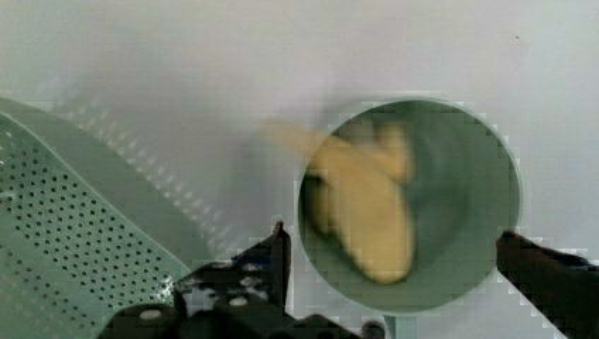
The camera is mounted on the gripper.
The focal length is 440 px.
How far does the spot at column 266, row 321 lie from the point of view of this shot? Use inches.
about 3.6 inches
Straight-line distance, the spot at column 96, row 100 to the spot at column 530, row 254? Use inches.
about 11.5 inches
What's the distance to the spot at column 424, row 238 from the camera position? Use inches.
about 11.3 inches
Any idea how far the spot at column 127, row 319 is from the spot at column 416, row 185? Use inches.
about 9.2 inches
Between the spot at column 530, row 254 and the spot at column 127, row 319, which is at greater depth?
the spot at column 530, row 254
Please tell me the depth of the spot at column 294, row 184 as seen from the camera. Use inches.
about 12.0 inches
